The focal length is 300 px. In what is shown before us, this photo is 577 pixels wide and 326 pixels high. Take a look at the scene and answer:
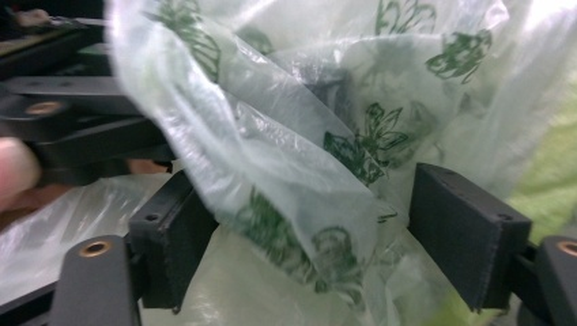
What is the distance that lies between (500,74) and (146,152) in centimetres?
10.8

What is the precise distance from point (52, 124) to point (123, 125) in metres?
0.017

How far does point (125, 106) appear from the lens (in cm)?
8.7

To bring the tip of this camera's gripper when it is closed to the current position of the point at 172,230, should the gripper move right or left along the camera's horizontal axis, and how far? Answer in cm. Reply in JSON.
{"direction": "left", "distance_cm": 3.5}

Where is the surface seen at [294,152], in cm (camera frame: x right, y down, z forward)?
(0.2, -0.2, 7.1)

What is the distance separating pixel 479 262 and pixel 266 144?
0.191 feet

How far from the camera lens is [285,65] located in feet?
0.241

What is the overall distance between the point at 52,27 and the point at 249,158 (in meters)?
0.087

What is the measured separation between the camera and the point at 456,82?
8.0 centimetres

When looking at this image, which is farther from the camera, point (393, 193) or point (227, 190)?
point (393, 193)

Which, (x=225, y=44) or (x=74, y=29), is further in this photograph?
(x=74, y=29)

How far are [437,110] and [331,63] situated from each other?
0.113ft

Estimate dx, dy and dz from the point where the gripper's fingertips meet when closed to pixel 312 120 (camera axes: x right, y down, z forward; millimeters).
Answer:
(-3, -18, -36)

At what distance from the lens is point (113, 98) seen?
0.085 meters

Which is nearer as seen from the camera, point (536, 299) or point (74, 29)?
point (536, 299)

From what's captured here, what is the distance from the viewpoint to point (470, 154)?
3.53 inches

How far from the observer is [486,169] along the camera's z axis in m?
0.090

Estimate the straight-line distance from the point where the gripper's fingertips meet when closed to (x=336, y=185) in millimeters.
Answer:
39

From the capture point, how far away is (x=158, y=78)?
0.213 feet

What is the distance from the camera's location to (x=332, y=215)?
7.5cm

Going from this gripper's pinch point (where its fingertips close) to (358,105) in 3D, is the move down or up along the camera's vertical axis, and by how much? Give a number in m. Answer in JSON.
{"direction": "up", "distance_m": 0.022}

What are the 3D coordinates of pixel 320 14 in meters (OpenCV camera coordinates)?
(0.008, -0.037, 0.074)

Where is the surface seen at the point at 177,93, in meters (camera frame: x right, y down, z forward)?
(-0.024, -0.015, 0.065)

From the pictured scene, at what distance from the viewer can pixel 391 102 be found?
0.081 m
